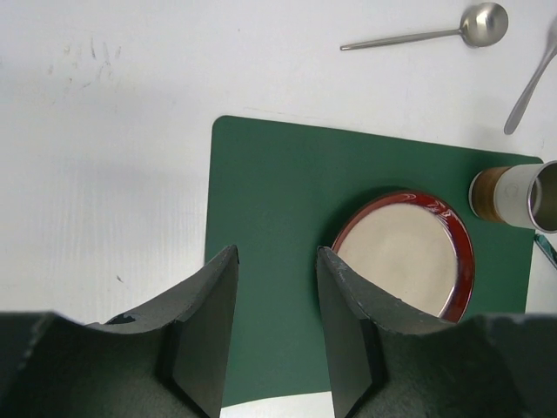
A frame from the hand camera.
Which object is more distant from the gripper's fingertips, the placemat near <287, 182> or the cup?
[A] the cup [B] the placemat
A
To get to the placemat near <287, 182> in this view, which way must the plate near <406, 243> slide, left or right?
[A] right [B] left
B
